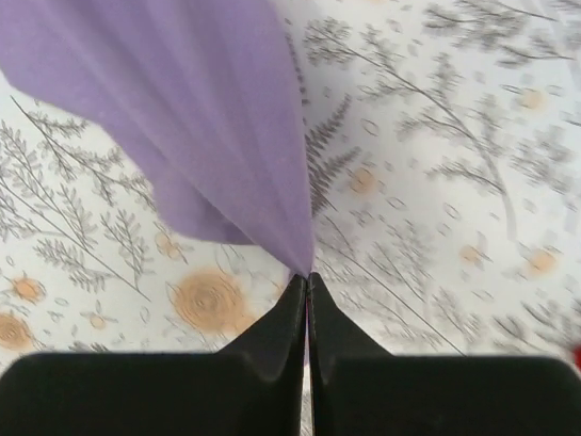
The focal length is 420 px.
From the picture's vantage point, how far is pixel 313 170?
0.765 feet

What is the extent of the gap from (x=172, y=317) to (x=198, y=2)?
7.19 inches

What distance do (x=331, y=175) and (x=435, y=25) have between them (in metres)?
0.092

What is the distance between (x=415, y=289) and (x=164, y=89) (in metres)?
0.180

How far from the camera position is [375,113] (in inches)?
8.69

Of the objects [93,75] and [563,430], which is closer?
[563,430]

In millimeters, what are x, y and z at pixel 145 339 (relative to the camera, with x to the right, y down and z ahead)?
(-96, 80, 279)

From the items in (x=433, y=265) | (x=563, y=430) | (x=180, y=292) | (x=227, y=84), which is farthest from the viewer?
(x=180, y=292)

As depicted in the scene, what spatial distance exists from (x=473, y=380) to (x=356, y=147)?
20.3 centimetres

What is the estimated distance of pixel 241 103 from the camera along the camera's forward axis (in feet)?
0.699

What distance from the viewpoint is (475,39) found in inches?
8.07

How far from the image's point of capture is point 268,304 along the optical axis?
262 millimetres

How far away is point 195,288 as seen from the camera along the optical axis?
0.263 metres

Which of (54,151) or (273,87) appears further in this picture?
(54,151)

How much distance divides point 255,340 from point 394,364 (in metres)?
0.057

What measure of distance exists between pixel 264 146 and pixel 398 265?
10.5 cm

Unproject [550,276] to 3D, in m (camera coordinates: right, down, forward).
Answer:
(0.154, 0.035, 0.239)

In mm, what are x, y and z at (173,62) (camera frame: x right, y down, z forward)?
(-58, -77, 212)

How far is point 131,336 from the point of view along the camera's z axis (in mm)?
279

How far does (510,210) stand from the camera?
0.229 m

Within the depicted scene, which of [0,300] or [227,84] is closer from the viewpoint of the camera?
[227,84]

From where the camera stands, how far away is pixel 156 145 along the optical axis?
230 mm

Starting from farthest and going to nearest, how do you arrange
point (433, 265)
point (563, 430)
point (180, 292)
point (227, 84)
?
1. point (180, 292)
2. point (433, 265)
3. point (227, 84)
4. point (563, 430)
